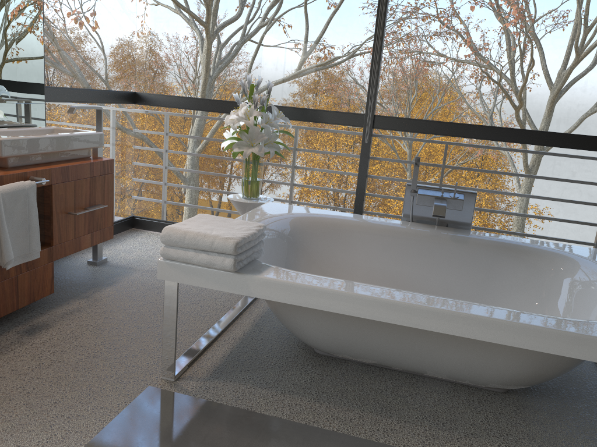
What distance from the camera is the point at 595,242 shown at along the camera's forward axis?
6.04m

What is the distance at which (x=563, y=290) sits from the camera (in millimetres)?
2525

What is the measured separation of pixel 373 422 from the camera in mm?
1921

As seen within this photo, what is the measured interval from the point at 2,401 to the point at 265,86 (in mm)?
14223

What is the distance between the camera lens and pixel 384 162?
172 ft

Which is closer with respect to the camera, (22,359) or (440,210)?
(22,359)

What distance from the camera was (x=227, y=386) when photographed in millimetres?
2068

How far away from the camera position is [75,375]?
2.05m

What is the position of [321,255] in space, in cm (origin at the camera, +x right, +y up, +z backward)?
(13, -21, -290)

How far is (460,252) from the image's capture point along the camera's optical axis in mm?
2775

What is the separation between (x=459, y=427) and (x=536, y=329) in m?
0.54

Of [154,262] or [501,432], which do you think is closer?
[501,432]

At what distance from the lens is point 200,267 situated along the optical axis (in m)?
1.93

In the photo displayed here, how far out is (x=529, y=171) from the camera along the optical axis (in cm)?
1550

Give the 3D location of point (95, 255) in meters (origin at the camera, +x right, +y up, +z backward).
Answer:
(-1.29, -0.24, -3.30)

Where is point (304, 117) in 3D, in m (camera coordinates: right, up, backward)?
(0.04, 0.71, -3.66)

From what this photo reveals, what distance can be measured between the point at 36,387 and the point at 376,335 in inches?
51.9

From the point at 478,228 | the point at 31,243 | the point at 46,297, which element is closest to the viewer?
the point at 31,243

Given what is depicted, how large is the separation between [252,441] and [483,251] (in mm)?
1620

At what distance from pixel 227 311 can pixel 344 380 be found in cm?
84

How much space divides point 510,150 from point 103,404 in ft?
18.9

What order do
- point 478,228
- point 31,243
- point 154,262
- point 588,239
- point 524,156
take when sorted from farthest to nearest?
point 524,156
point 478,228
point 588,239
point 154,262
point 31,243

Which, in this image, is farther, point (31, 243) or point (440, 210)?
point (440, 210)
